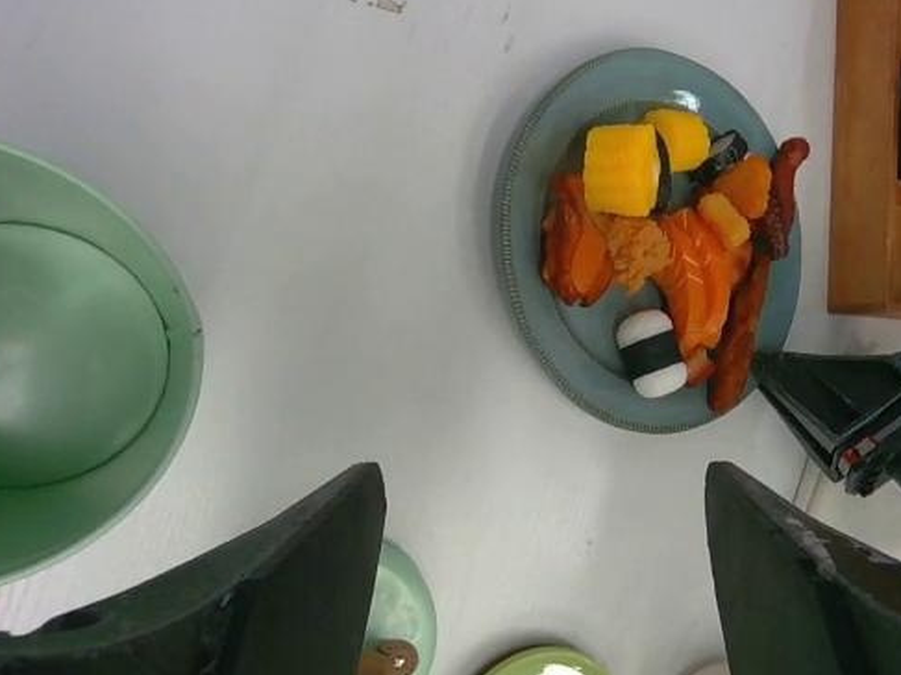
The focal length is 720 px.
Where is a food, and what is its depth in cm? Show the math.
Location: (681, 130)
Edge pixels: (668, 110), (698, 165)
Apparent size = sqrt((698 - 668)^2 + (165 - 110)^2) = 63 px
Real size ≈ 3.5 cm
Distance = focal length * real size / apparent size = 720 * 3.5 / 63 = 40.0 cm
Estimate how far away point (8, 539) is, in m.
0.255
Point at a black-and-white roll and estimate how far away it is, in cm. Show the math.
Location: (654, 361)
Edge pixels: (638, 313), (663, 394)
Apparent size = sqrt((663 - 638)^2 + (394 - 313)^2) = 85 px
Real size ≈ 4.7 cm
Distance = focal length * real size / apparent size = 720 * 4.7 / 85 = 39.8 cm
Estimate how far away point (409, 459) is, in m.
0.366
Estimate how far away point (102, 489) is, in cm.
28.0
